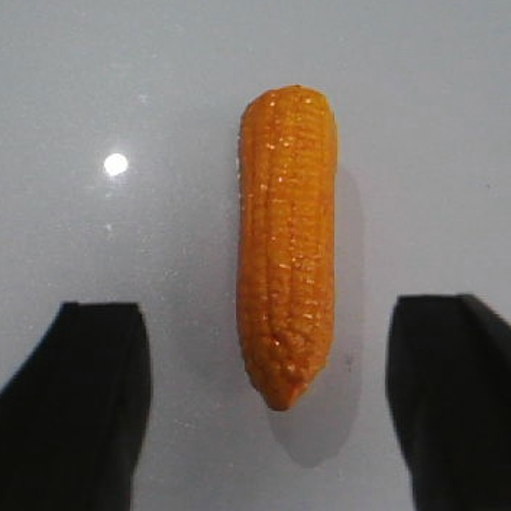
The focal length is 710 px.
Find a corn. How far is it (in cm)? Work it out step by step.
Location: (287, 125)
Opposite edges: (285, 409), (288, 87)
Size in the image = √((288 - 285)² + (409 - 87)²) = 322 px
Real size ≈ 13.3 cm
Distance = focal length × real size / size in the image = 710 × 13.3 / 322 = 29.3 cm
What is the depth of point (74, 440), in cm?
8.0
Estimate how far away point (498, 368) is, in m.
0.09
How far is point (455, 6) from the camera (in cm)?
38.9
